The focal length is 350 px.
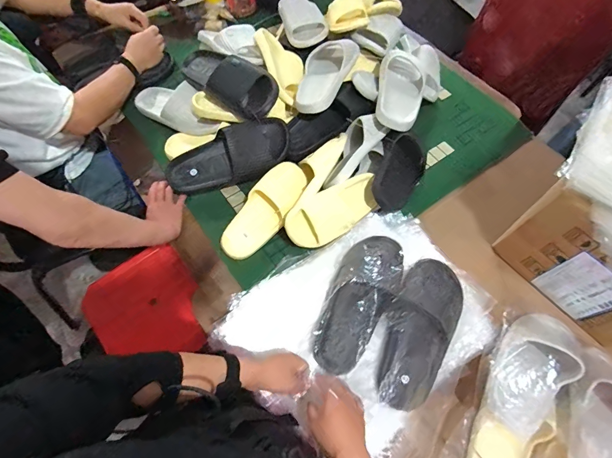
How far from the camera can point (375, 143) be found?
2.524 ft

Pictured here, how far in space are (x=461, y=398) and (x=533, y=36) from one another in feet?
3.93

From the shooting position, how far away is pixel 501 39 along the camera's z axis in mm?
1231

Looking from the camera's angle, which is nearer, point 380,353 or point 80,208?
point 80,208

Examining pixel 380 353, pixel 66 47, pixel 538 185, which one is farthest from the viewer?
pixel 66 47

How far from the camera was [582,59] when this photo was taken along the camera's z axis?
111.0 centimetres

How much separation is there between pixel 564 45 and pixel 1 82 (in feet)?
4.95

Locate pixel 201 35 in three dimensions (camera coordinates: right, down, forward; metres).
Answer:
(-0.281, -0.520, 0.951)

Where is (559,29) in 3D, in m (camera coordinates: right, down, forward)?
(0.814, -0.642, 1.127)

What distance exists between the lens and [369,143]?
766 mm

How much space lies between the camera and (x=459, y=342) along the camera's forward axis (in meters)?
0.62

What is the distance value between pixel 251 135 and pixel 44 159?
511 mm

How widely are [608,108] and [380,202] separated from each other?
405 mm

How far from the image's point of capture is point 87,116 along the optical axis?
2.584ft

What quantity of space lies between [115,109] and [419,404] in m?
0.90

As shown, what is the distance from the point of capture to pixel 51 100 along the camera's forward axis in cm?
72.9

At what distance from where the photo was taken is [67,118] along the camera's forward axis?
0.76m

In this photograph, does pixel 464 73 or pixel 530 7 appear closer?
pixel 464 73

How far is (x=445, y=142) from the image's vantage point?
0.88 m

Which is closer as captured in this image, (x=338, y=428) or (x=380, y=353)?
(x=338, y=428)

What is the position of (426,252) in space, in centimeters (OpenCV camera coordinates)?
(25.0, 4.9, 72.6)

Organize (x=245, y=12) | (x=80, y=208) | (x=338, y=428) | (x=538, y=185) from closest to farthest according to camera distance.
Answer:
(x=338, y=428) < (x=80, y=208) < (x=538, y=185) < (x=245, y=12)

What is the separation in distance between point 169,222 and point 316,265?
0.32 meters
